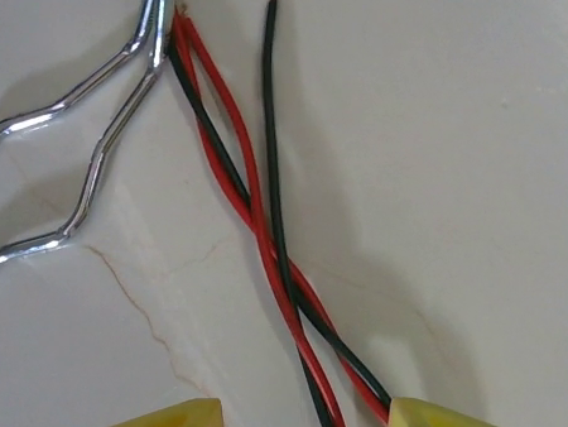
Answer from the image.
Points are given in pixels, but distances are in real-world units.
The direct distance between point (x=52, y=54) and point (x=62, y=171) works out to 36 millimeters.
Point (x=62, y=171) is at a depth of 156 millimeters.
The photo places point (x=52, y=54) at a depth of 158 millimeters.
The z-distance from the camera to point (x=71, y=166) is 156 millimeters.
